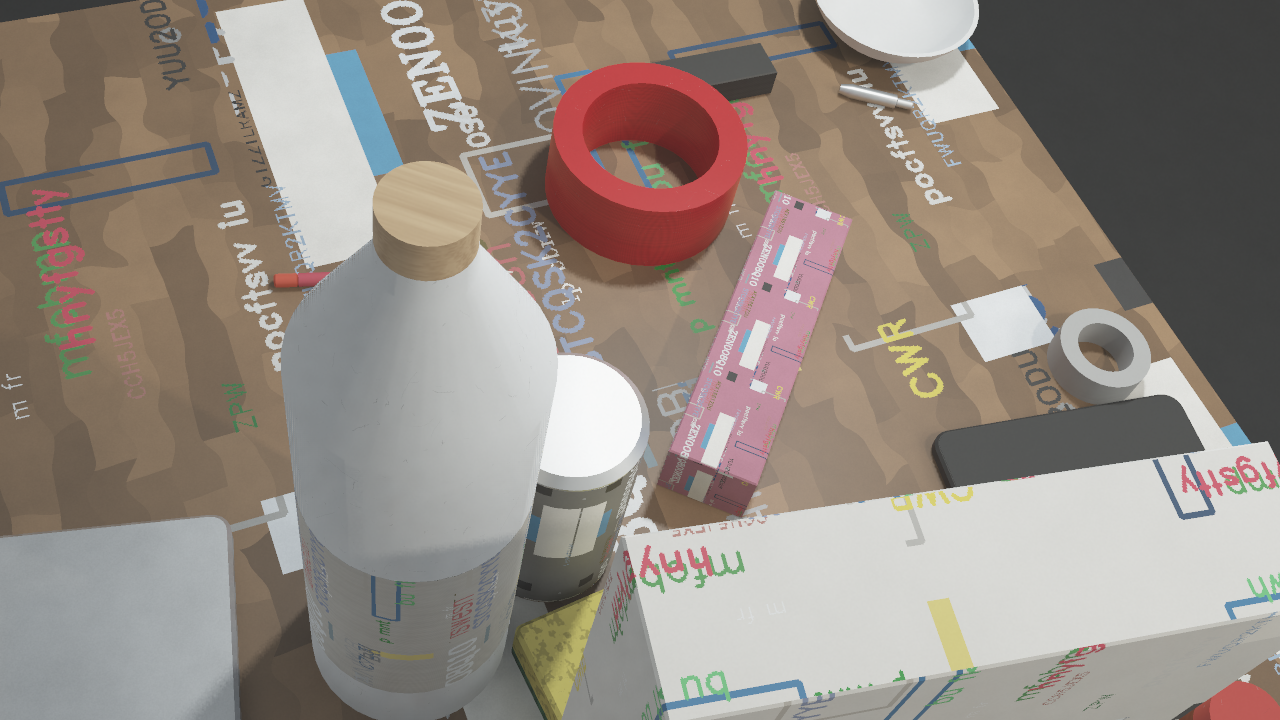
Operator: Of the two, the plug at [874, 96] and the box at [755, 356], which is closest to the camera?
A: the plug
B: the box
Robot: B
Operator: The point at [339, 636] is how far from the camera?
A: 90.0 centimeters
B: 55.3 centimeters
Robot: B
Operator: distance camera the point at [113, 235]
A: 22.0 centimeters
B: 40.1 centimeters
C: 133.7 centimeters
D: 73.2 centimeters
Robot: D
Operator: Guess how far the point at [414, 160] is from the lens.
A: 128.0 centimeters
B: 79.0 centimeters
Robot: B
